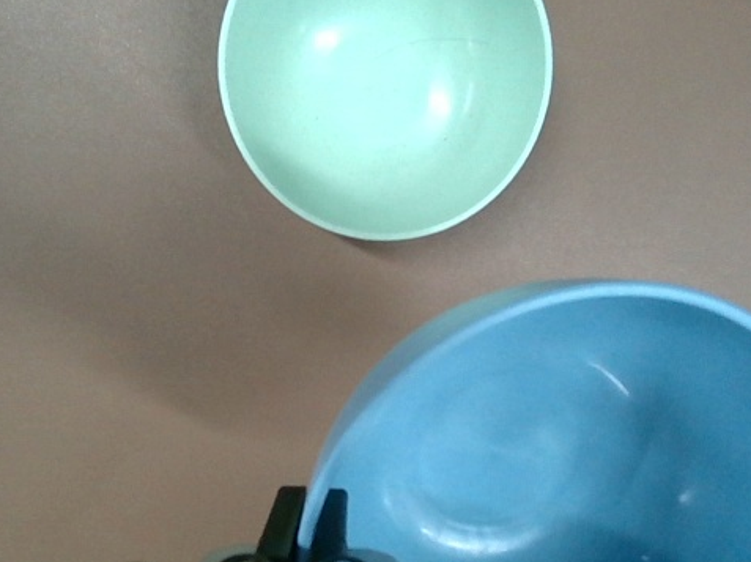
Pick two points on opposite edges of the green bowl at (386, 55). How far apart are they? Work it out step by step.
Actual span ~ 13.3 cm
Edges: (221, 85), (550, 85)
Apparent span = 550 - 221 = 329 px
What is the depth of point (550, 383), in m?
0.187
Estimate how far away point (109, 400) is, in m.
0.322
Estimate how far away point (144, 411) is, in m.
0.324
